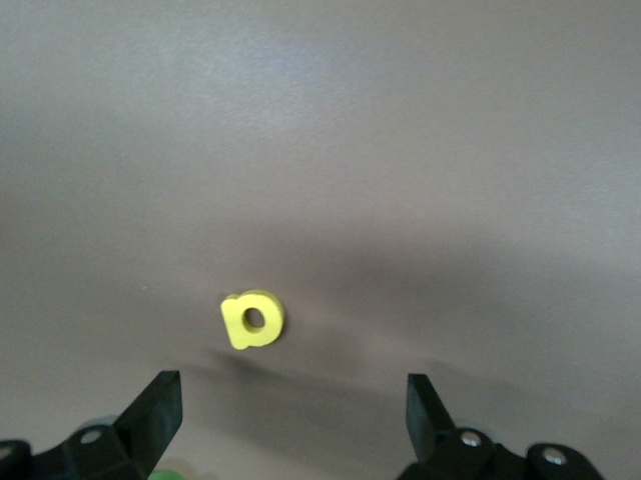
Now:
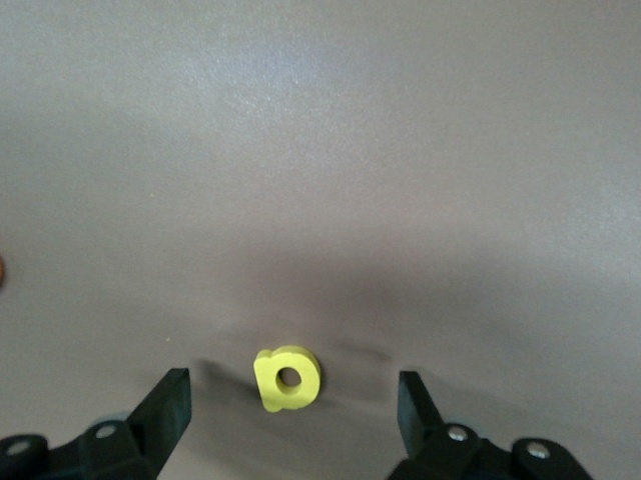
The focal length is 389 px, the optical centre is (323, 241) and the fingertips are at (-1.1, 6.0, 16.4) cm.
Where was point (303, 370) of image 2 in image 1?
[266, 310]
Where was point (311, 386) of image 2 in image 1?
[274, 325]
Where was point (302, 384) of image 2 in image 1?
[266, 323]
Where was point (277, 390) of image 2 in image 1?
[244, 329]
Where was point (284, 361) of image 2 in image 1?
[249, 302]
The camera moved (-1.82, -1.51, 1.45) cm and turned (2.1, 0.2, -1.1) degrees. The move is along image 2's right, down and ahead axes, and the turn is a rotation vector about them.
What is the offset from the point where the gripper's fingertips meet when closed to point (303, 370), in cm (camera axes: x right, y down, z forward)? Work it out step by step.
In image 1: (266, 310)
Lens distortion: small
Without the rotation = (266, 310) rotated by (-2.1, -0.2, 1.1) degrees = (263, 324)
Shift in y = 324 - 370 = -46 px
Pixels from centre = 324 - 241 = 83 px
Depth = (focal length × move down - pixels from centre × move ahead) / shift = (389 × (-1.51) - 83 × 1.45) / (-46) = (-587.39 - 120.35) / (-46) = -707.74 / (-46) = 15.4 cm
Right of the camera = (x - centre x) × depth / focal length = (303 - 323) × 15.4 / 389 = -0.8 cm
Down from the camera = (y - centre y) × depth / focal length = (370 - 241) × 15.4 / 389 = 5.1 cm
From the fingertips = (right, down, depth) - fingertips = (-0.8, 5.1, 15.4) - (-1.1, 6.0, 16.4) = (0.3, -0.9, -1.0) cm
Is that point where the fingertips would close? yes
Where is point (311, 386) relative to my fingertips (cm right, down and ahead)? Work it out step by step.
In image 1: (274, 325)
Lens distortion: small
Without the rotation = (274, 325) rotated by (-2.1, -0.2, 1.1) degrees = (270, 339)
Shift in y = 339 - 386 = -47 px
Pixels from centre = 339 - 241 = 98 px
Depth = (focal length × move down - pixels from centre × move ahead) / shift = (389 × (-1.51) - 98 × 1.45) / (-47) = (-587.39 - 142.1) / (-47) = -729.49 / (-47) = 15.5 cm
Right of the camera = (x - centre x) × depth / focal length = (311 - 323) × 15.5 / 389 = -0.5 cm
Down from the camera = (y - centre y) × depth / focal length = (386 - 241) × 15.5 / 389 = 5.8 cm
From the fingertips = (right, down, depth) - fingertips = (-0.5, 5.8, 15.5) - (-1.1, 6.0, 16.4) = (0.6, -0.2, -0.9) cm
Is that point where the fingertips would close? yes
